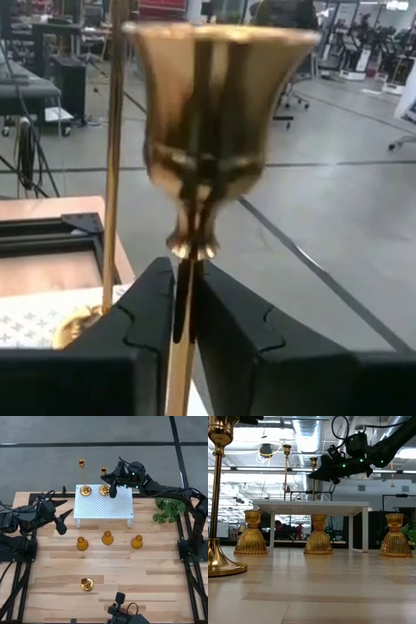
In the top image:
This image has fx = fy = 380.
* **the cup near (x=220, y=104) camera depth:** 79 mm
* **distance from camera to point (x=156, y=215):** 2410 mm
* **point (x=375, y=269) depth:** 2313 mm
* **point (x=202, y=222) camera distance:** 92 mm
